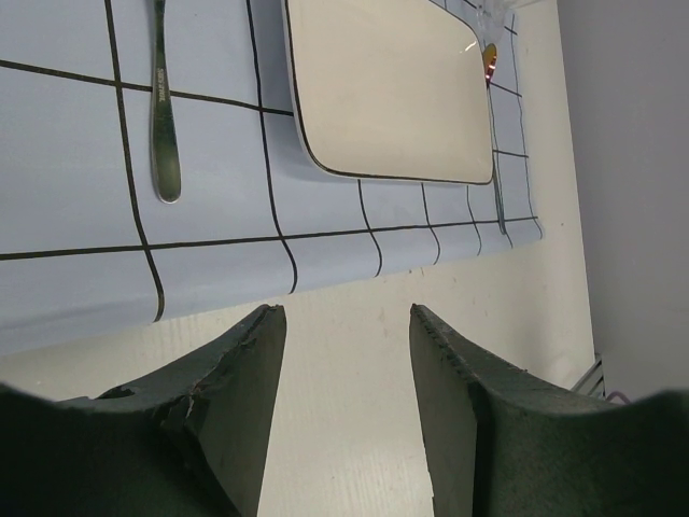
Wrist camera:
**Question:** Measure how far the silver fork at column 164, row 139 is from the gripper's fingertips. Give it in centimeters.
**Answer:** Around 14.0 cm.

